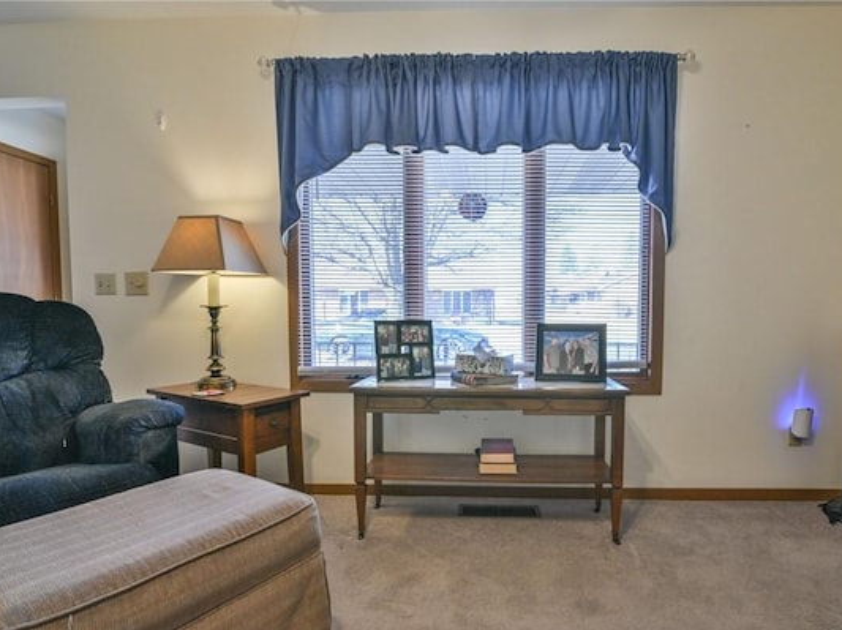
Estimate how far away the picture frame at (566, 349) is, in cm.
228.7
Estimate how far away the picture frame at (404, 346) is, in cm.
235.4
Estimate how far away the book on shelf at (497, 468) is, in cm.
218.2
